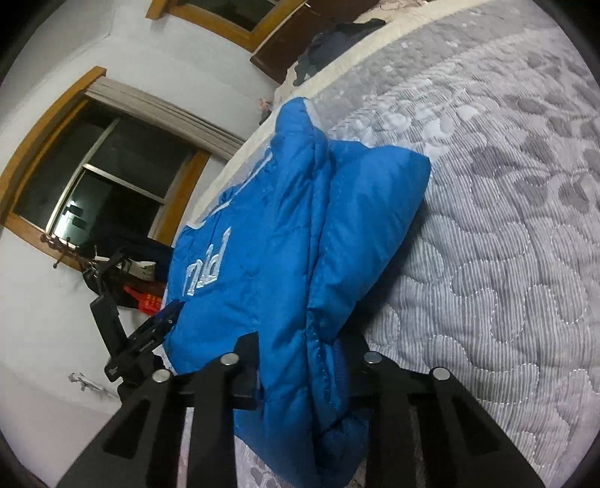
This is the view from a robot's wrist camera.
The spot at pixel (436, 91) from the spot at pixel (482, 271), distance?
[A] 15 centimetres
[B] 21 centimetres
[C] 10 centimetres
[A]
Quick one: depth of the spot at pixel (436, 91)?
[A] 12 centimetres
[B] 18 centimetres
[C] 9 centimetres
[A]
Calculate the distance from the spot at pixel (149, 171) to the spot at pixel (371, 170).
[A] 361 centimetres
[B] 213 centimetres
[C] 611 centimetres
[B]
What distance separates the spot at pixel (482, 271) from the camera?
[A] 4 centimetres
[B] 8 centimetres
[B]
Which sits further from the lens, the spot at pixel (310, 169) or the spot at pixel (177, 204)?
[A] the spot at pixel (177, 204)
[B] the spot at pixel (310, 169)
[A]
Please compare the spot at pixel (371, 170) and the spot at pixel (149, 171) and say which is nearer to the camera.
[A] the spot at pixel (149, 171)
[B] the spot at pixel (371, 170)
[B]
